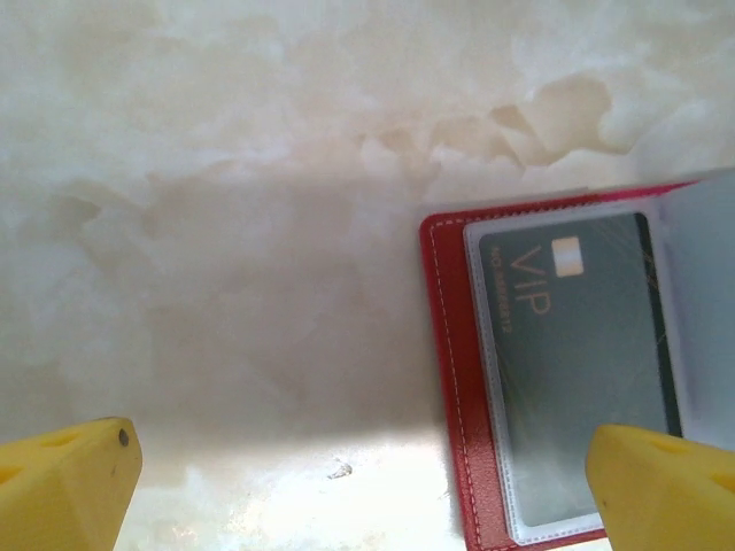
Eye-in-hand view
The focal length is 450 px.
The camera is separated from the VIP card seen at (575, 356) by 14.0 centimeters.
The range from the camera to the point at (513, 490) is 13.8 centimeters.
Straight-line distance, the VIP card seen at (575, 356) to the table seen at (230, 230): 11.3 centimeters.
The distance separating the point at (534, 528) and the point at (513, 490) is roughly 1.4 centimeters.
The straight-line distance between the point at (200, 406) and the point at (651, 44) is 18.3 centimeters.
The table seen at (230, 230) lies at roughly 13.4 centimeters from the camera.
